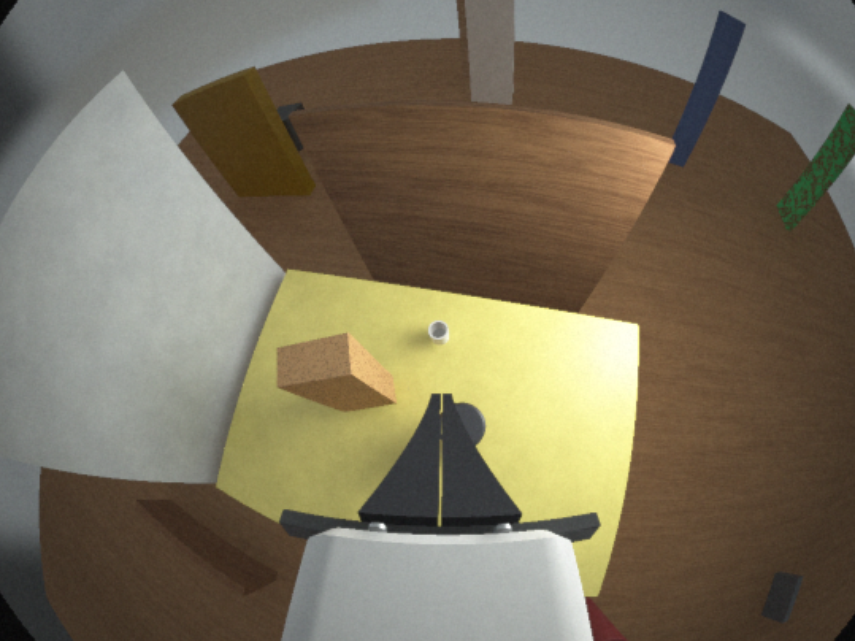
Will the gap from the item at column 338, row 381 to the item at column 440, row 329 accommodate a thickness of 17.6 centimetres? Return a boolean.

False

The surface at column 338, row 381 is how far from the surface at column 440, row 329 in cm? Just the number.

26.7

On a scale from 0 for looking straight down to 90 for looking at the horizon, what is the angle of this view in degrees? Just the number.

24

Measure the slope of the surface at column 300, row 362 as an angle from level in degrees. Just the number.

0

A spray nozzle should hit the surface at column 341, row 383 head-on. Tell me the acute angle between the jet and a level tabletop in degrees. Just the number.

1

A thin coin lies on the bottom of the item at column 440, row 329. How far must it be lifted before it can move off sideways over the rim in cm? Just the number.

2.9

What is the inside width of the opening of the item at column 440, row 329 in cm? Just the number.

2.9

